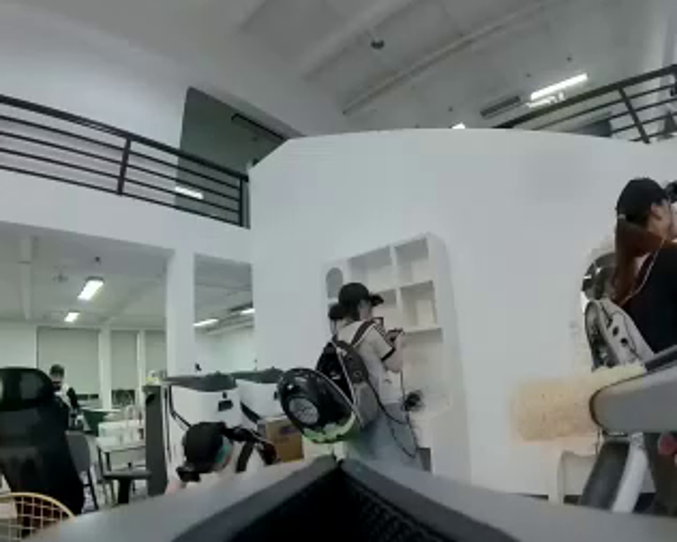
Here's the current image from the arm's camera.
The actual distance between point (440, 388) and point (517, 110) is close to 7.24 metres.
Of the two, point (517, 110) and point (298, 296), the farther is point (517, 110).
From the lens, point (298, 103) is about 5.79 metres away.
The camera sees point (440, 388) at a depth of 2.02 metres.
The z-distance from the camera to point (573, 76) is 5.60 metres.
